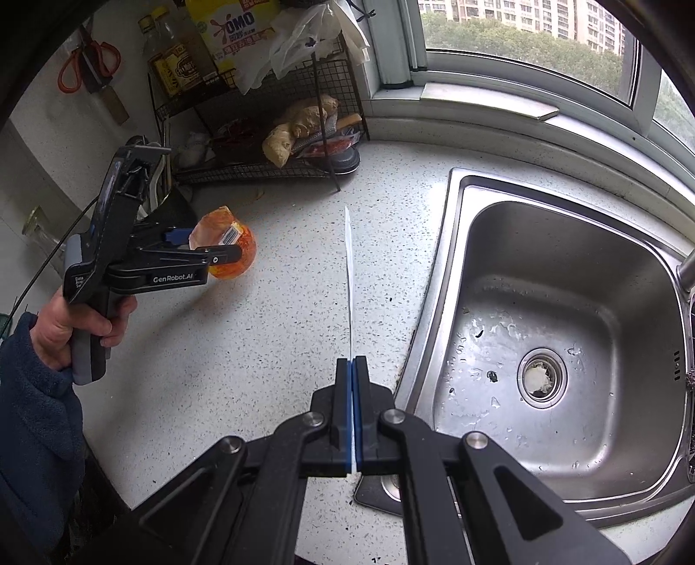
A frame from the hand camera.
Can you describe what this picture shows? A person holds a black gripper by an orange object on a speckled counter, while another gripper in front holds something thin and pale next to a metal sink.
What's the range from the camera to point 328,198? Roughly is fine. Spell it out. thirty-eight centimetres
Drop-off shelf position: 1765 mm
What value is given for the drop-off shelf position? 1765 mm
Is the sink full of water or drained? Drained
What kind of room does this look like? A kitchen
